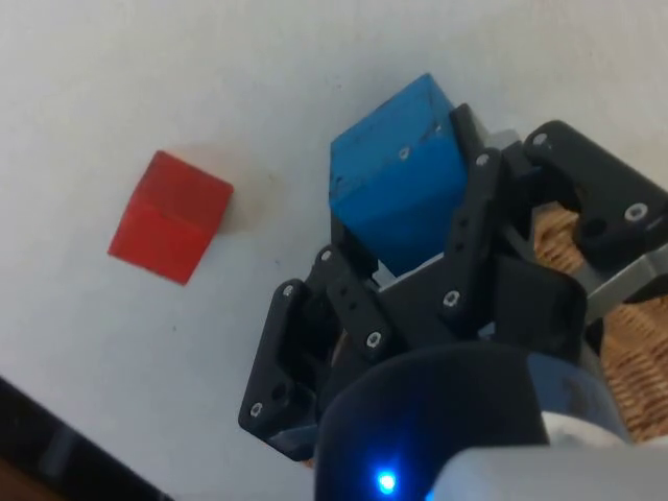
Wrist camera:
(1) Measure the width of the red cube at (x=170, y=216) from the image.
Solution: 1.9 inches
